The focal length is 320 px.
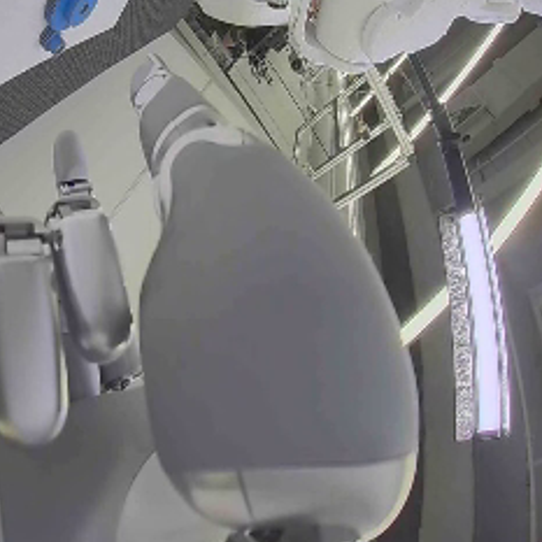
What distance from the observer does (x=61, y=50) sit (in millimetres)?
215

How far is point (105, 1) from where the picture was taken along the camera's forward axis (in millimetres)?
264

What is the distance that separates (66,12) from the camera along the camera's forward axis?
186 millimetres

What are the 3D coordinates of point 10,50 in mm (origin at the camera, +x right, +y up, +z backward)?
(-206, 146, -167)

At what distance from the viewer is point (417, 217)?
9.394 ft

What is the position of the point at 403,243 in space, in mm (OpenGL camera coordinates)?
(1221, 163, -2873)

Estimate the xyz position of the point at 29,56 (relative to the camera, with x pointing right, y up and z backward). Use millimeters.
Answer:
(-218, 161, -202)

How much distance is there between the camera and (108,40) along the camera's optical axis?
1.221 feet

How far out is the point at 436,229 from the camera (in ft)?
8.76

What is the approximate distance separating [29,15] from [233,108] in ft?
3.94

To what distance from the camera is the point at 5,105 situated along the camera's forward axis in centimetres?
22.7

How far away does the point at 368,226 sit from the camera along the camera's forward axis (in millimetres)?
3074

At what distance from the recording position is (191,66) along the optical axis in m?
1.15
